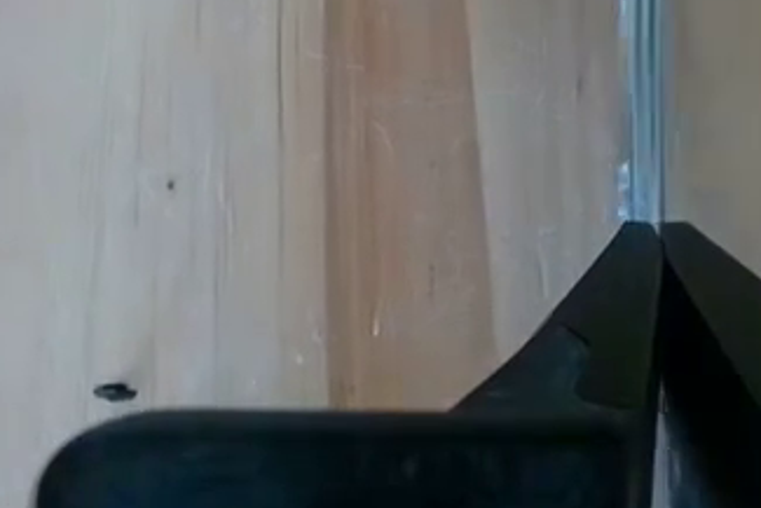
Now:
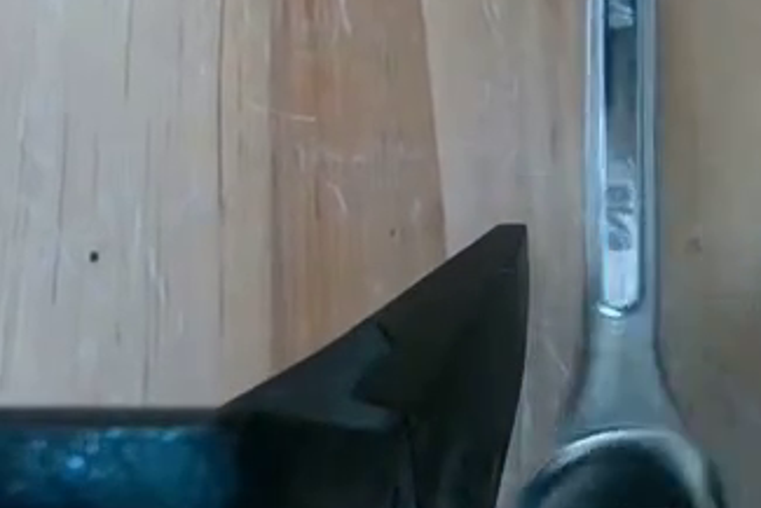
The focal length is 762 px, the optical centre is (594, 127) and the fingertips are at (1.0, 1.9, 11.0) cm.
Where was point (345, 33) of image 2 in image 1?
out of view
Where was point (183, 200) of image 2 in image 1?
[248, 134]
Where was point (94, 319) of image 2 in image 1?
[171, 240]
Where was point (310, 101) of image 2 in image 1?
[360, 51]
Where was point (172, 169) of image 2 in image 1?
[237, 110]
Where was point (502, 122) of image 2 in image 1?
[532, 72]
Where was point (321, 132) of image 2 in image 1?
[370, 78]
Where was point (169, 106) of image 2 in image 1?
[235, 53]
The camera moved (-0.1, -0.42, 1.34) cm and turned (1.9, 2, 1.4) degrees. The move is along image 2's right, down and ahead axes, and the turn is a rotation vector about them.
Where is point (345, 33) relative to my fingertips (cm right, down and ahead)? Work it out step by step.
Match in image 1: out of view, so can't triangulate
Depth: about 13.5 cm
Right of the camera = (x - centre x) * depth / focal length = (345 - 594) * 13.5 / 762 = -4.4 cm
Down from the camera = (y - centre y) * depth / focal length = (33 - 127) * 13.5 / 762 = -1.7 cm
From the fingertips = (right, down, depth) - fingertips = (-4.4, -1.7, 13.5) - (1.0, 1.9, 11.0) = (-5.4, -3.6, 2.5) cm
Between the fingers? no
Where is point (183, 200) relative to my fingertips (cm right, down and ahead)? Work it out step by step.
Match in image 1: (248, 134)
Lens distortion: small
Without the rotation = (248, 134) rotated by (-1.9, -2, -1.4) degrees = (216, 169)
Parallax in x = 216 - 183 = 33 px
Pixels from centre = 216 - 594 = -378 px
Depth = (focal length * move right - pixels from centre * move ahead) / parallax = (762 * (-0.1) - (-378) * 1.34) / 33 = (-76.2 - (-506.52)) / 33 = 430.32 / 33 = 13.0 cm
Right of the camera = (x - centre x) * depth / focal length = (183 - 594) * 13.0 / 762 = -7.0 cm
Down from the camera = (y - centre y) * depth / focal length = (200 - 127) * 13.0 / 762 = 1.2 cm
From the fingertips = (right, down, depth) - fingertips = (-7.0, 1.2, 13.0) - (1.0, 1.9, 11.0) = (-8.0, -0.7, 2.0) cm
Between the fingers? no
